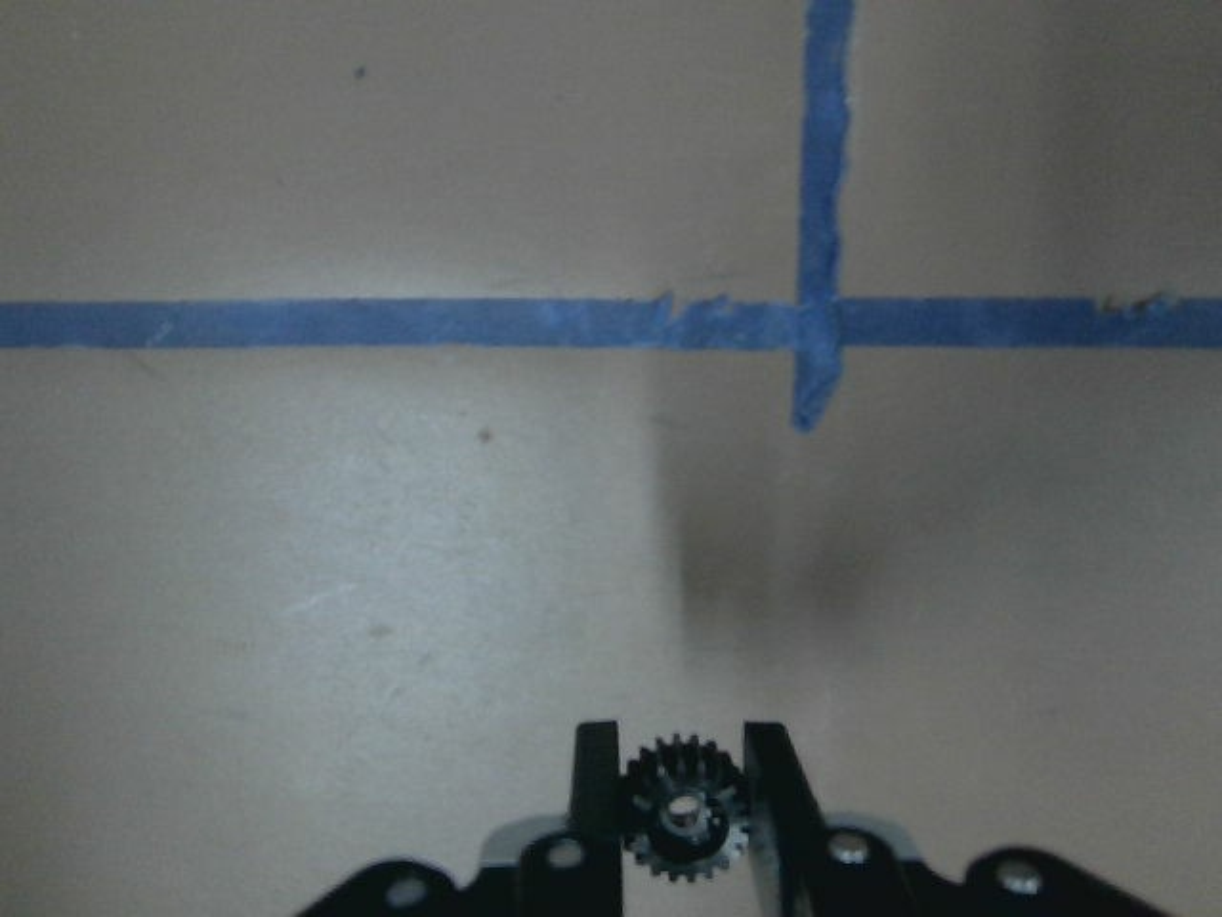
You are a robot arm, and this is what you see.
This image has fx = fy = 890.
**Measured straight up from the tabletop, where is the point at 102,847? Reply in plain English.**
The point at 102,847 is 0 centimetres above the tabletop.

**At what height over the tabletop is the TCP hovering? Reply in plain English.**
The fingertips are 4 centimetres off the tabletop.

